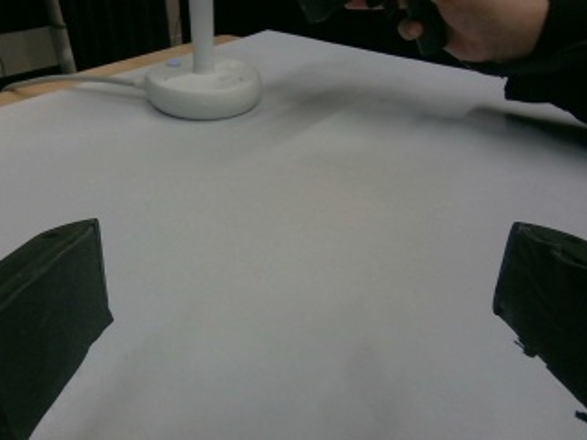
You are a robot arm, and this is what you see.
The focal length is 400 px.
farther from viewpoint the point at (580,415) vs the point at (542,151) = The point at (542,151)
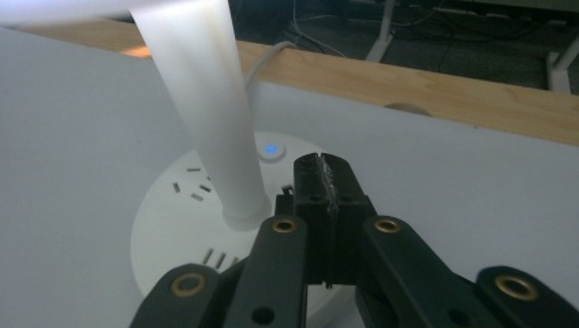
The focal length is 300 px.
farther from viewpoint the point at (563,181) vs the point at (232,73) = The point at (563,181)
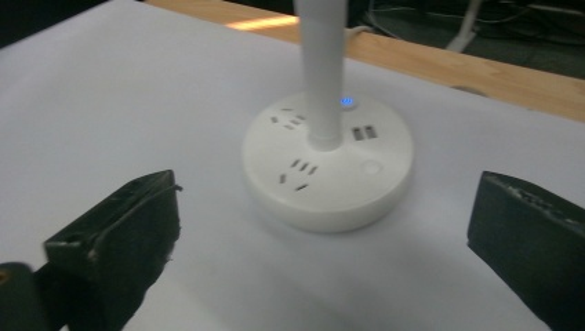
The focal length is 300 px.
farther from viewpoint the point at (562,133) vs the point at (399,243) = The point at (562,133)
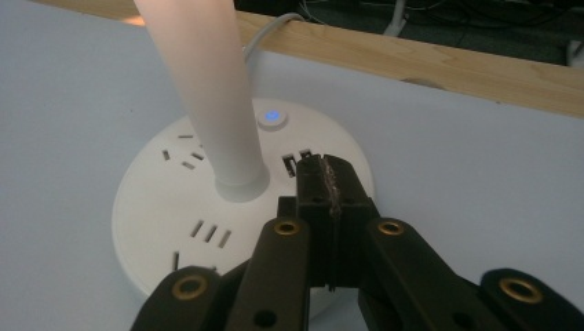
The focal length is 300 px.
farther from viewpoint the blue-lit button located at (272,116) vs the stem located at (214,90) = The blue-lit button
